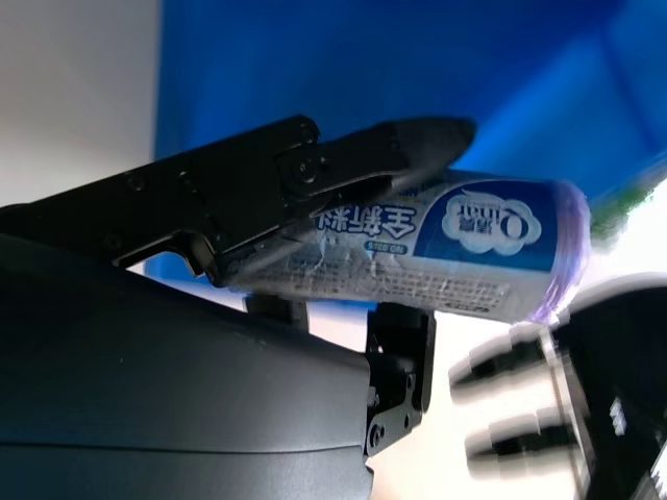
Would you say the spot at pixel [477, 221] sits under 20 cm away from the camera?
Yes

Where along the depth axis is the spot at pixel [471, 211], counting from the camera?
9.8 cm

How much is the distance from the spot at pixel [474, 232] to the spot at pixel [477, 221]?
0.3 cm

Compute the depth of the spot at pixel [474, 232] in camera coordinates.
9.7 cm

